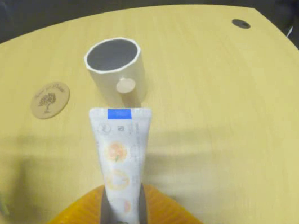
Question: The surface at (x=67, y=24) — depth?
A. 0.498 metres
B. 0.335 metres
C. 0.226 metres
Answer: A.

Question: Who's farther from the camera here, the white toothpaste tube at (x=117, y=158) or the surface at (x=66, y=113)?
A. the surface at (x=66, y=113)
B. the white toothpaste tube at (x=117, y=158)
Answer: A.

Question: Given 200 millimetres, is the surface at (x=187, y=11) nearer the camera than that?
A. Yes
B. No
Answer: B.

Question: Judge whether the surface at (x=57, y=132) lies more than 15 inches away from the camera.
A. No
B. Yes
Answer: A.

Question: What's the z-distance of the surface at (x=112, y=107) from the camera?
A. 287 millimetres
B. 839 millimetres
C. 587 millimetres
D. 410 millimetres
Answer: A.

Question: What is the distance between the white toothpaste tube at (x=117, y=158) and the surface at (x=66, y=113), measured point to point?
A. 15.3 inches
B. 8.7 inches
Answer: B.

